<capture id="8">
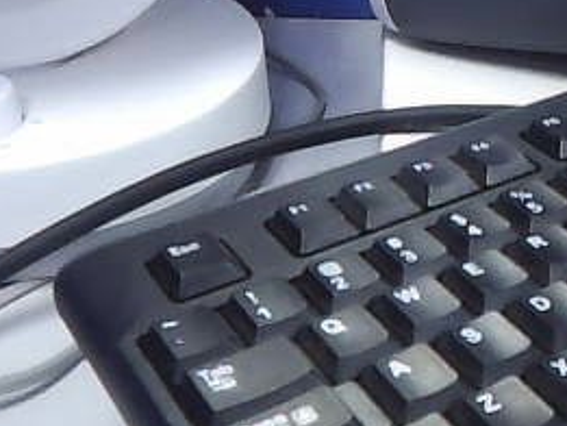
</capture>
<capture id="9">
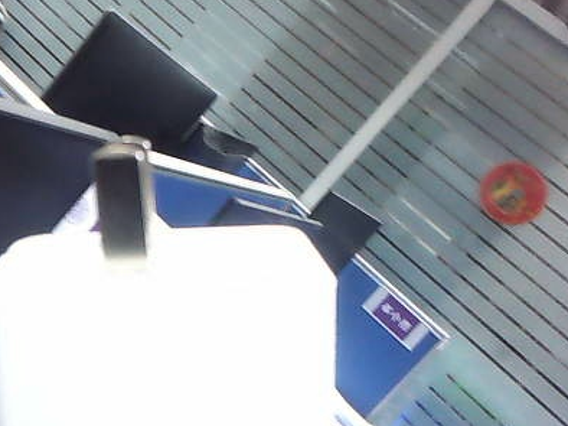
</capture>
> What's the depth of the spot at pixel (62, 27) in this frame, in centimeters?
203.1
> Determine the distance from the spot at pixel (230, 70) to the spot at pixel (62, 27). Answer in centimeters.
58.6
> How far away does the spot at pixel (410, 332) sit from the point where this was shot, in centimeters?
162.1
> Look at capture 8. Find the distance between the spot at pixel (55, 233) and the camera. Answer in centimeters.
32.6
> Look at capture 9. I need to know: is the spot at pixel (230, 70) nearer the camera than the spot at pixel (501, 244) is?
No.
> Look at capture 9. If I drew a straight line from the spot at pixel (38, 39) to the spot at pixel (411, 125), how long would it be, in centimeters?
120.8
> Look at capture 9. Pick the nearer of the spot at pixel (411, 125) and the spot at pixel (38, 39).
spot at pixel (411, 125)
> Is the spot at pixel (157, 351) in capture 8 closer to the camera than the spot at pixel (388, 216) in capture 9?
Yes.
